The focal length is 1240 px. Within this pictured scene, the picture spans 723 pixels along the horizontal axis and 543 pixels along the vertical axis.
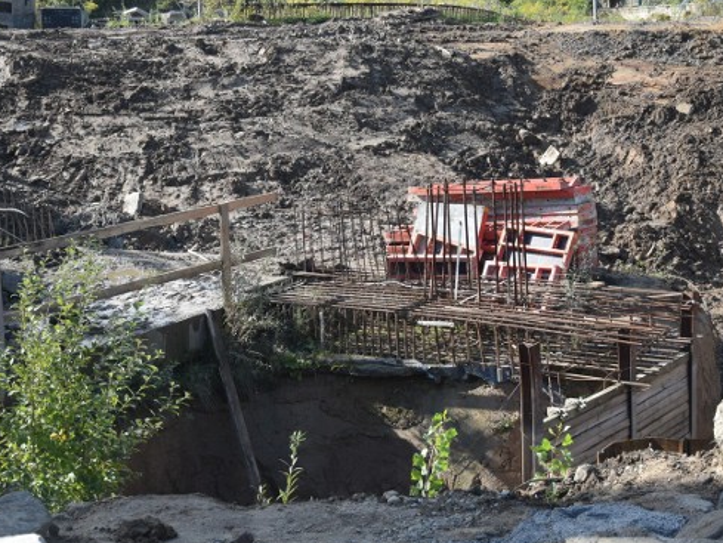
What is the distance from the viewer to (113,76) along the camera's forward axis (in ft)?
71.1

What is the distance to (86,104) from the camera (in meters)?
20.6

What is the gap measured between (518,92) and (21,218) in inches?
387

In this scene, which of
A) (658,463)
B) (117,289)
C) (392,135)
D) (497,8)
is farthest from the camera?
(497,8)

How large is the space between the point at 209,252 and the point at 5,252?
19.5 ft

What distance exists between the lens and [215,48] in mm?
23176

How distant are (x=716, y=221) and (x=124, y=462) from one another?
10621 mm

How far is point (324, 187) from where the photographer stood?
18025 mm

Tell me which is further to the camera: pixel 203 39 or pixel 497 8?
pixel 497 8

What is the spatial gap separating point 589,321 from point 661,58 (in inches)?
557

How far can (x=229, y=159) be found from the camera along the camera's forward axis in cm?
1880

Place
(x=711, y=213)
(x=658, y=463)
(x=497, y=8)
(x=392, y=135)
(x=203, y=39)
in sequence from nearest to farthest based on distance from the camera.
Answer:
(x=658, y=463)
(x=711, y=213)
(x=392, y=135)
(x=203, y=39)
(x=497, y=8)

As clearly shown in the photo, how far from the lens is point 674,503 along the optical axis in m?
5.70

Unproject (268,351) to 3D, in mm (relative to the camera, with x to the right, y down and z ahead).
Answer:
(-834, 717, 11235)

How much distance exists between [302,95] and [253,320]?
1051cm

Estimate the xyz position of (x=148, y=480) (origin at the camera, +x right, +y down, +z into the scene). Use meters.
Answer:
(-1.70, 1.67, 10.11)

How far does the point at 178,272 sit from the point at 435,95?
37.3 feet

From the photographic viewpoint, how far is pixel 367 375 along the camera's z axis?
431 inches

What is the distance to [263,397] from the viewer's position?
441 inches

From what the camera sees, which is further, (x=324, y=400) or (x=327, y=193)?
(x=327, y=193)

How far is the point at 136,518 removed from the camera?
575 centimetres

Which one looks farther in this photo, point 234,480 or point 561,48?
point 561,48

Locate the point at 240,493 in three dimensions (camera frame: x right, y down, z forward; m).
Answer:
(-1.04, 1.91, 10.82)
